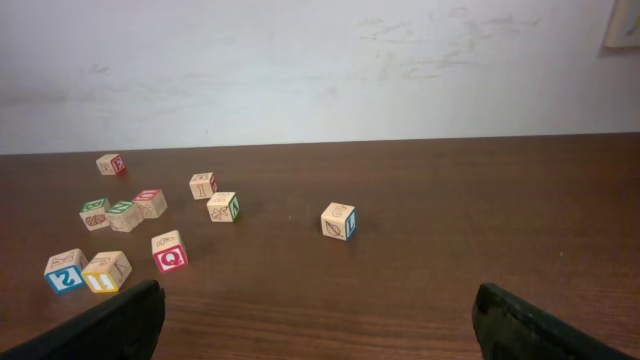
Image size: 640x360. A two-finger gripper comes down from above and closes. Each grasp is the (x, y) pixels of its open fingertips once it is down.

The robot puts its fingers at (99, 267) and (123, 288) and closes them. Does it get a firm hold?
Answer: Yes

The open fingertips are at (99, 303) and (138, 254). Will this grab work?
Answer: Yes

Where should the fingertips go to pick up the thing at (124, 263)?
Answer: [[75, 300], [142, 257]]

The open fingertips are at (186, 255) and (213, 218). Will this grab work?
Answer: No

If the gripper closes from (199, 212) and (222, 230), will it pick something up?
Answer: No

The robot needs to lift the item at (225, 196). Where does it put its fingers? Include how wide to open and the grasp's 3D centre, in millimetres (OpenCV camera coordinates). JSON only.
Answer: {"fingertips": [[201, 217], [248, 210]], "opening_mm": 64, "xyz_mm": [-124, 47, 437]}

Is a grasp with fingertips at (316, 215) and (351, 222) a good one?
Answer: No

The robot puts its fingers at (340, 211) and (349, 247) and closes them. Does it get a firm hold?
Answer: Yes

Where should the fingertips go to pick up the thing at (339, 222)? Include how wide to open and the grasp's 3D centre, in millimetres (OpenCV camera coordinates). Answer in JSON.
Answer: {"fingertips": [[316, 232], [363, 225]], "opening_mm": 56, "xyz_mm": [27, 59, 384]}

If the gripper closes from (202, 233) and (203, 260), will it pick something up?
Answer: No

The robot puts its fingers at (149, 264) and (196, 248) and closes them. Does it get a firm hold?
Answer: Yes

